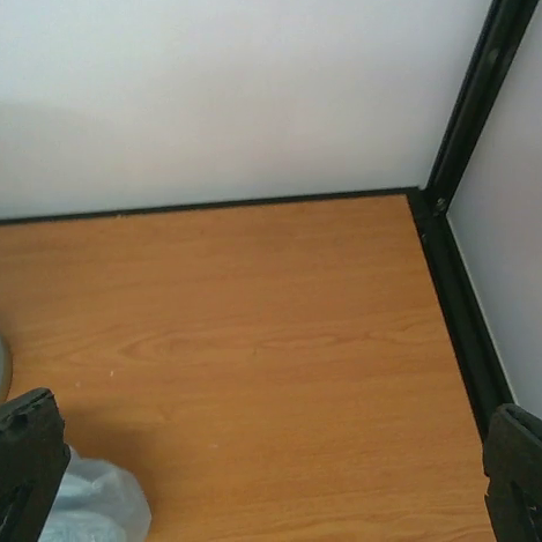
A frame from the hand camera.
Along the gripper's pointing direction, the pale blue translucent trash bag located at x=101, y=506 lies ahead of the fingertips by 6 inches.
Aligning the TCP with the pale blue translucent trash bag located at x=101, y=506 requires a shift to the left.
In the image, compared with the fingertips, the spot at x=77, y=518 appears lower.
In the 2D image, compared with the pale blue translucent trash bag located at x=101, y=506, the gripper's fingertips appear higher.
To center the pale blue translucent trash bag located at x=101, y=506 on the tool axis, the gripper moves 5 inches to the left and 10 inches down.
